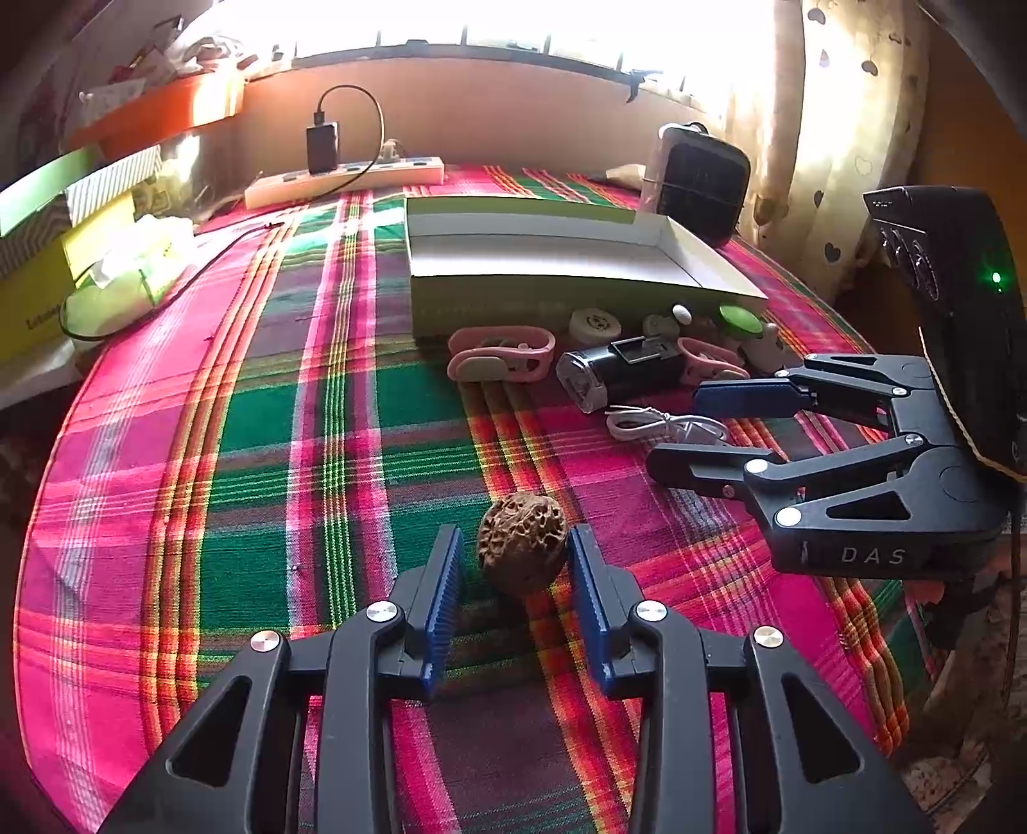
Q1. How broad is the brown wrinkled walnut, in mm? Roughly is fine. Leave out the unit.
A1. 24

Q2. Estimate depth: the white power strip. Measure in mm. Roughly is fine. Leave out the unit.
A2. 349

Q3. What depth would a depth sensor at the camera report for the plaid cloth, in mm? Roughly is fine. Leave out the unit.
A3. 135

